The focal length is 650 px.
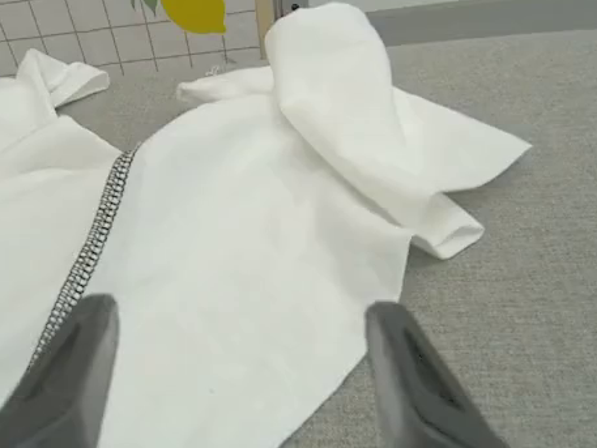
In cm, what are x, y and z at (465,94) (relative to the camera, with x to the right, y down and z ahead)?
(8.0, -6.2, 32.7)

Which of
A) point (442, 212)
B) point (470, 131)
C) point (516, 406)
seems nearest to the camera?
point (516, 406)

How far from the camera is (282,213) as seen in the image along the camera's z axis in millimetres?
249

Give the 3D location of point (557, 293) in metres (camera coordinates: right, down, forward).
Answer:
(0.085, 0.023, 0.223)

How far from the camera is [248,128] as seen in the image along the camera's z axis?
273mm

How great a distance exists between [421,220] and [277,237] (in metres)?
0.05

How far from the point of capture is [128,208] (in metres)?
0.24

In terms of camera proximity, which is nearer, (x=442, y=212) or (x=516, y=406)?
(x=516, y=406)

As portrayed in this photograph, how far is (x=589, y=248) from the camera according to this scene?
0.784 ft

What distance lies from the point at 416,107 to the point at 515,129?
49 millimetres

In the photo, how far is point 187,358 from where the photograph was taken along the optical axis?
0.659ft

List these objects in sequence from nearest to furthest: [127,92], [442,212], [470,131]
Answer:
1. [442,212]
2. [470,131]
3. [127,92]

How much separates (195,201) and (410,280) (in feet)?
0.28

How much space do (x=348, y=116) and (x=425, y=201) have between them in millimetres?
53

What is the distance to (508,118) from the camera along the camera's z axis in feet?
1.01

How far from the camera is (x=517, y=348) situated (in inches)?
8.10

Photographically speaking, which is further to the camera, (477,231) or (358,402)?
(477,231)

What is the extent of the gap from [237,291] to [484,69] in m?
0.20

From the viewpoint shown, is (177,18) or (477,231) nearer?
(477,231)

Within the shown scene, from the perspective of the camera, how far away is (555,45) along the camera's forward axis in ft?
1.21

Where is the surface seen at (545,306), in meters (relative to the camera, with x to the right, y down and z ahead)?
(0.080, 0.027, 0.219)

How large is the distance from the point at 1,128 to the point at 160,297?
15.5 cm

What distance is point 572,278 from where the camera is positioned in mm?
228
